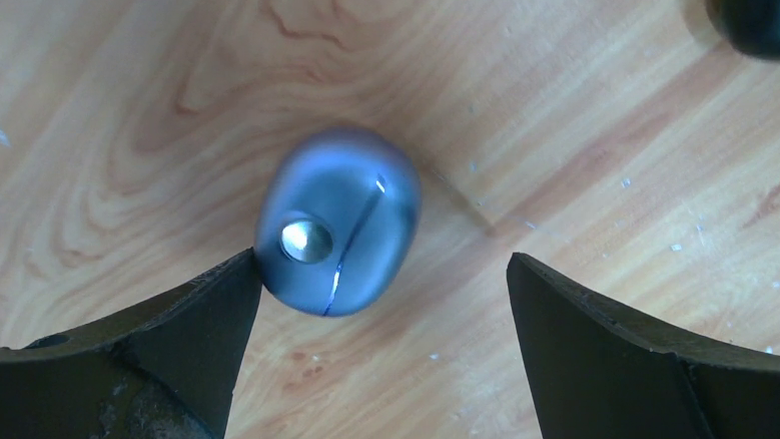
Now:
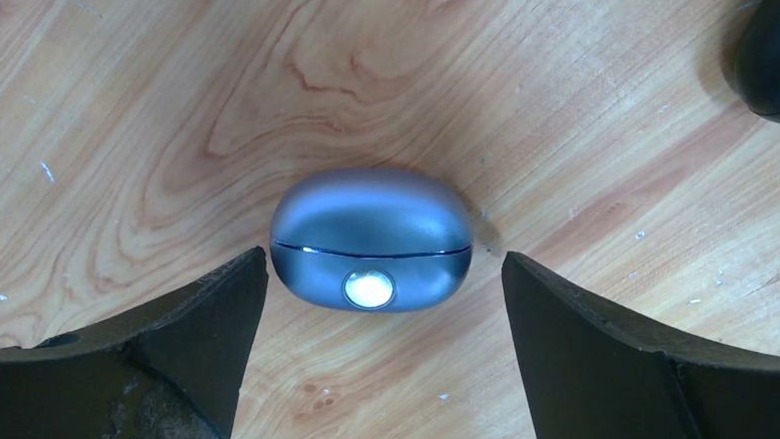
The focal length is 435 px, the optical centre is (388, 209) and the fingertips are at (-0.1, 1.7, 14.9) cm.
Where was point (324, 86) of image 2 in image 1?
[305, 32]
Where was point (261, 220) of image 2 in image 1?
[242, 180]
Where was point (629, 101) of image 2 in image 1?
[616, 44]
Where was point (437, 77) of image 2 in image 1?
[423, 21]
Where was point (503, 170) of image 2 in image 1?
[492, 119]
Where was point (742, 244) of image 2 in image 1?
[721, 189]
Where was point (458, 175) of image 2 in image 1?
[446, 126]
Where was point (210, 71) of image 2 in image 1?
[180, 16]
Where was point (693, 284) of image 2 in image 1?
[675, 230]
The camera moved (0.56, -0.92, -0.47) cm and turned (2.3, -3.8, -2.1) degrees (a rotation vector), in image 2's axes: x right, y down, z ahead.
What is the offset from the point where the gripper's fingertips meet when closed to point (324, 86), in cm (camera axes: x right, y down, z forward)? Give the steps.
Match in image 1: (305, 32)
Lens distortion: small
Without the rotation = (305, 32) rotated by (-2.3, 3.8, 2.1) degrees = (342, 51)
Shift in y = 51 - 86 = -35 px
Pixels from centre = 51 - 209 = -158 px
Depth = (focal length * move down - pixels from centre * move ahead) / shift = (435 * (-0.92) - (-158) * (-0.47)) / (-35) = (-400.2 - 74.26) / (-35) = -474.46 / (-35) = 13.6 cm
Right of the camera = (x - centre x) * depth / focal length = (324 - 388) * 13.6 / 435 = -2.0 cm
Down from the camera = (y - centre y) * depth / focal length = (86 - 209) * 13.6 / 435 = -3.8 cm
From the fingertips = (right, down, depth) - fingertips = (-2.0, -3.8, 13.6) - (-0.1, 1.7, 14.9) = (-1.9, -5.5, -1.3) cm
Between the fingers? no
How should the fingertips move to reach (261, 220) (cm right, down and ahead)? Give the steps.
Match in image 1: (242, 180)
Lens distortion: small
Without the rotation = (242, 180) rotated by (-2.3, 3.8, 2.1) degrees = (275, 193)
Shift in y = 193 - 220 = -27 px
Pixels from centre = 193 - 209 = -16 px
Depth = (focal length * move down - pixels from centre * move ahead) / shift = (435 * (-0.92) - (-16) * (-0.47)) / (-27) = (-400.2 - 7.52) / (-27) = -407.72 / (-27) = 15.1 cm
Right of the camera = (x - centre x) * depth / focal length = (261 - 388) * 15.1 / 435 = -4.4 cm
Down from the camera = (y - centre y) * depth / focal length = (220 - 209) * 15.1 / 435 = 0.4 cm
From the fingertips = (right, down, depth) - fingertips = (-4.4, 0.4, 15.1) - (-0.1, 1.7, 14.9) = (-4.3, -1.3, 0.2) cm
Between the fingers? maybe
